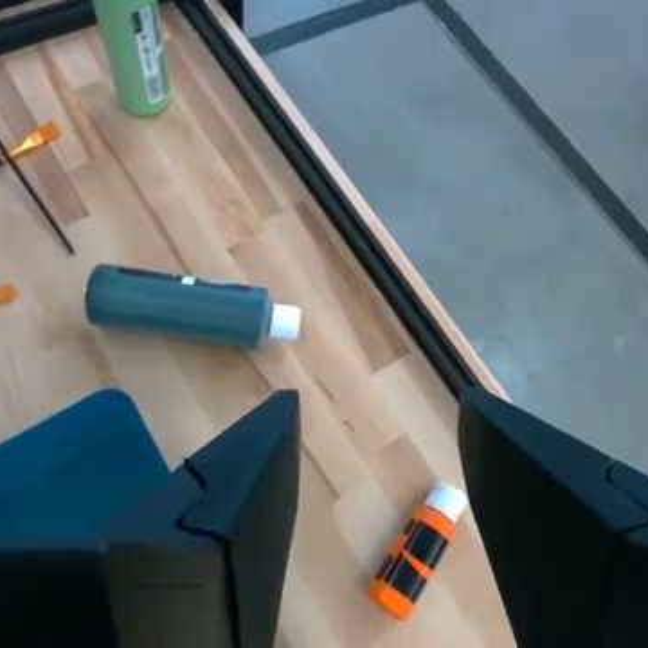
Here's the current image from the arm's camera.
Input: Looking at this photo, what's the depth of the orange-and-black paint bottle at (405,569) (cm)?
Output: 41.2 cm.
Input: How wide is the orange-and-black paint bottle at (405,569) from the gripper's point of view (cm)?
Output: 3.3 cm.
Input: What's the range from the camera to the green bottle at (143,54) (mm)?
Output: 498 mm.
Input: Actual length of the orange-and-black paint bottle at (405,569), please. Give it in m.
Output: 0.097 m.
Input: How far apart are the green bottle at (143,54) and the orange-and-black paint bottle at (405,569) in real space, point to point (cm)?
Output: 46.3 cm.
